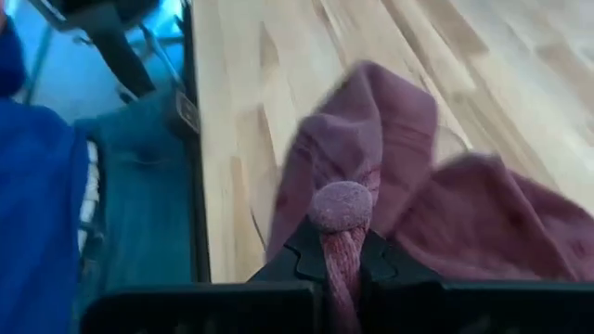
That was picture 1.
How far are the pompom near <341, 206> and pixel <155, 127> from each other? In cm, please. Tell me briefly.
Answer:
Just about 49.2cm.
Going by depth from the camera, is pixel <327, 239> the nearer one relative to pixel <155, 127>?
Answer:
Yes
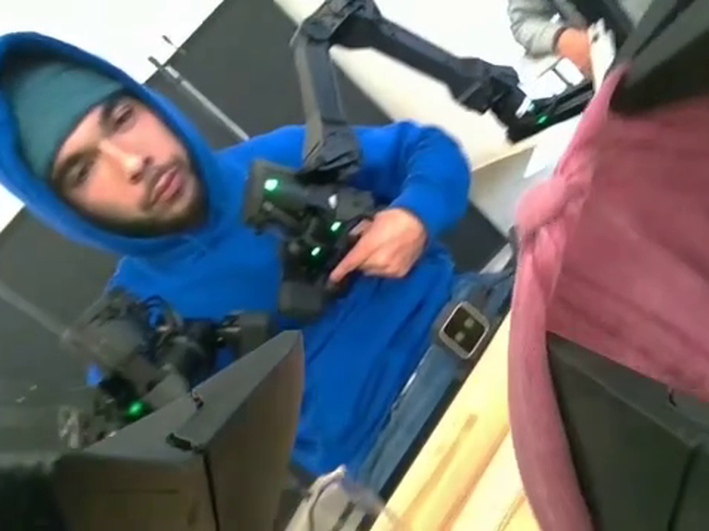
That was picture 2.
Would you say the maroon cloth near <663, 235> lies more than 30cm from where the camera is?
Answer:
No
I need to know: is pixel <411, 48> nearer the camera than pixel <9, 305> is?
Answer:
Yes
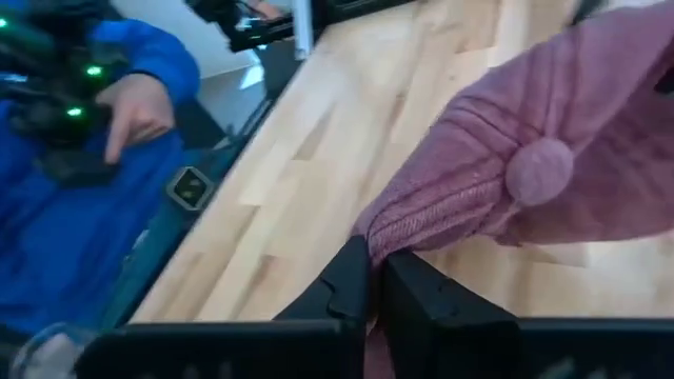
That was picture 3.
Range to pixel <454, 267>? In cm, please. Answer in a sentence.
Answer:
Its depth is about 25.5cm.
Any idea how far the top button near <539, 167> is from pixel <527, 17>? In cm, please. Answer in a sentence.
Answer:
I'd say 42.4cm.
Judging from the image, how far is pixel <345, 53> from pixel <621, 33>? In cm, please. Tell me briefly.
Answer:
approx 52.0cm
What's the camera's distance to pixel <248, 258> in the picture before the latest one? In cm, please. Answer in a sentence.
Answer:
It's roughly 71.8cm from the lens.
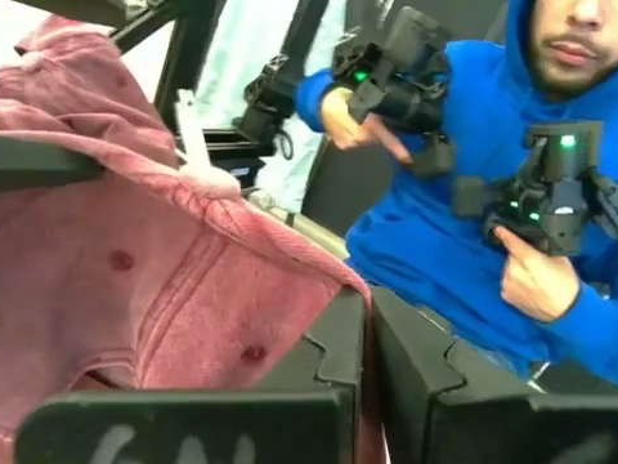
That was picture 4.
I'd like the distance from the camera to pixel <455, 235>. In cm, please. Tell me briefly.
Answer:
Looks like 65.9cm.
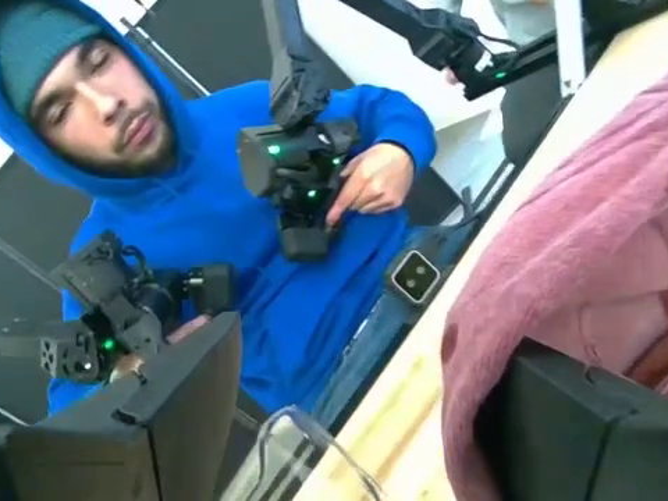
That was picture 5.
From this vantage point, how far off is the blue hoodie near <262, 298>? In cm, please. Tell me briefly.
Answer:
Estimated at 69.5cm.
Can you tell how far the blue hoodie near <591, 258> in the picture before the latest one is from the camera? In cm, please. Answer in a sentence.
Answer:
It's roughly 61.1cm from the lens.
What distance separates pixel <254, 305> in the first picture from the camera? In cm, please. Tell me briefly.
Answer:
Roughly 3.4cm.
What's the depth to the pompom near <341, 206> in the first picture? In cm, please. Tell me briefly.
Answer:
Around 8.2cm.
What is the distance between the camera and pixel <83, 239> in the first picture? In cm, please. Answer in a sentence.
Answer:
Pixel <83, 239> in the first picture sits about 43.5cm away.
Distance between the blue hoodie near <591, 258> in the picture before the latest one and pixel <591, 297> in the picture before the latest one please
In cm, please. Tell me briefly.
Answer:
14.2cm or so.
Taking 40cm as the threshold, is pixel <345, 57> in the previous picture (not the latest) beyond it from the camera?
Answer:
Yes
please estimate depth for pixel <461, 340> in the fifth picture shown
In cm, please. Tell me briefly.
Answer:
Close to 9.8cm.
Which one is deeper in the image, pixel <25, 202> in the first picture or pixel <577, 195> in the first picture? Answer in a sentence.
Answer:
The more distant is pixel <25, 202> in the first picture.
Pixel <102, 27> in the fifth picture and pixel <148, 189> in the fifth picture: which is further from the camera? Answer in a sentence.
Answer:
Pixel <148, 189> in the fifth picture lies farther out.
